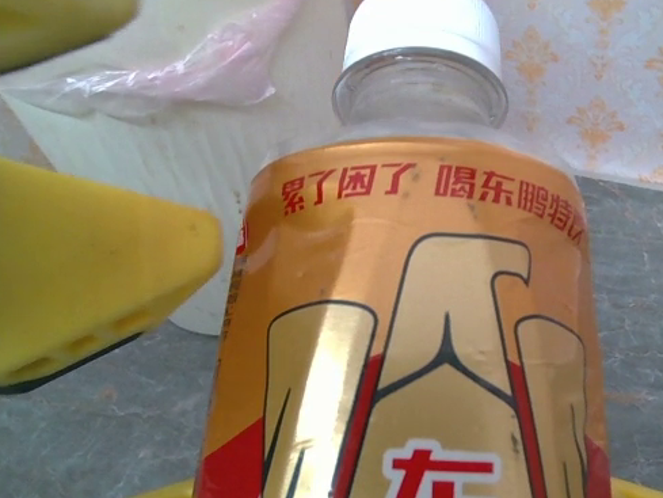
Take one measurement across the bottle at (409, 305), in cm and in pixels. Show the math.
Actual size ≈ 5.1 cm
Edge pixels: (227, 305), (593, 305)
Size in pixels = 593 - 227 = 366 px
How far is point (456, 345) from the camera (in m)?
0.061
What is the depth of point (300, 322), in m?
0.063
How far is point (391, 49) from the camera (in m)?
0.088
